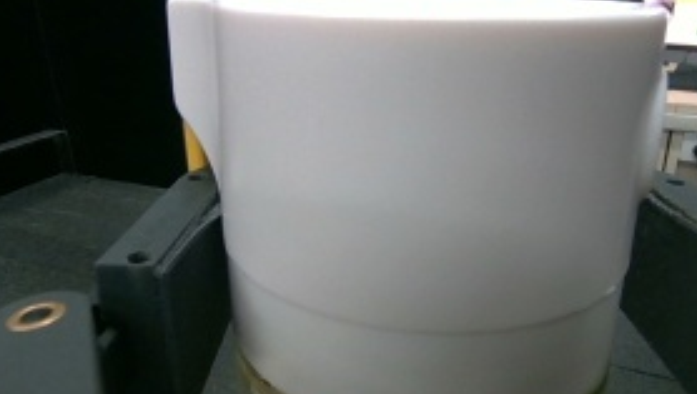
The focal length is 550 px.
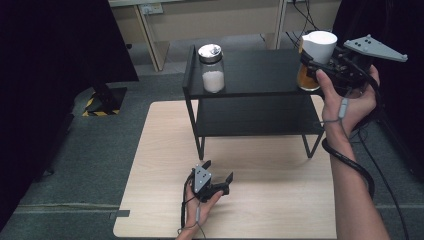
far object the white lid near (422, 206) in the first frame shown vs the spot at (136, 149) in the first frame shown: the spot at (136, 149) in the first frame shown
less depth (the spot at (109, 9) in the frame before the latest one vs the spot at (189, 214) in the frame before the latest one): the spot at (189, 214) in the frame before the latest one
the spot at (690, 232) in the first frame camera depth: 7.2 cm
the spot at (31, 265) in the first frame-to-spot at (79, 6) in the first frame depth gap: 100.6 cm
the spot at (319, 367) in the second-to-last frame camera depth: 6.6 cm
